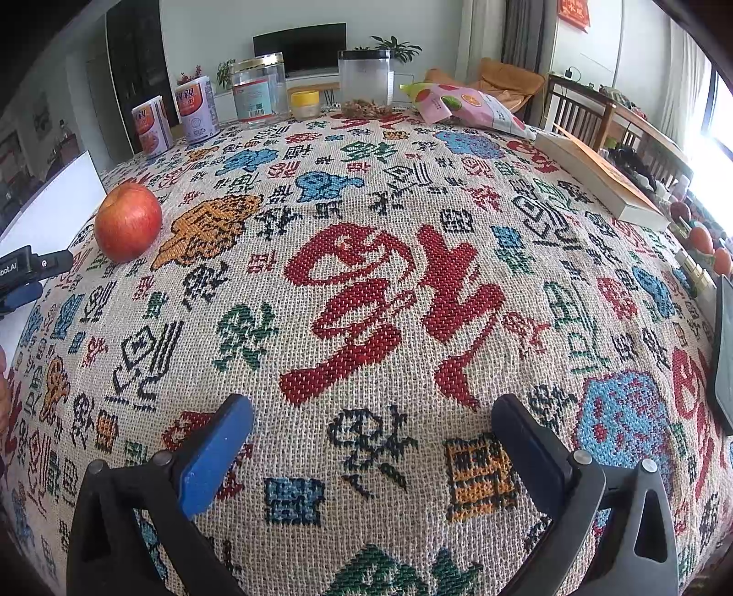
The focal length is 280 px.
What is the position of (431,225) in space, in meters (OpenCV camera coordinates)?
(0.041, -0.061, 0.181)

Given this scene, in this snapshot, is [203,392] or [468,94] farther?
[468,94]

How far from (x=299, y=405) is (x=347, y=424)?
0.073 feet

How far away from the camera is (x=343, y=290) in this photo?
14.7 centimetres

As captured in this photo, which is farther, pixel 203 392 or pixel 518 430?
pixel 203 392

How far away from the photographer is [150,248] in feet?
0.59

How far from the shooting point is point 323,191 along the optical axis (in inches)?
8.35

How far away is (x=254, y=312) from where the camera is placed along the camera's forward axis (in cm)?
13.9

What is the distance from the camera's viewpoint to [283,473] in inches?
3.69

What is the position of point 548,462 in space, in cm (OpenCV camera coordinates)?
(5.2, 4.3, 6.2)

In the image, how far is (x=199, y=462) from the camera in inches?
2.50

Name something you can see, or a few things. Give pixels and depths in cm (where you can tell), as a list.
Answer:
- book [600, 179]
- snack bag [463, 108]: 30.8 cm

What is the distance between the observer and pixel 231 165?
0.856ft

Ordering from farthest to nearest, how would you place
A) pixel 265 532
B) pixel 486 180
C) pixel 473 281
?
pixel 486 180, pixel 473 281, pixel 265 532

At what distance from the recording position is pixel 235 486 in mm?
89

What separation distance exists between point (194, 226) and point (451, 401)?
22.1 cm

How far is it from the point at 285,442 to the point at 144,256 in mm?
196

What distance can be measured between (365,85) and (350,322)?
384mm
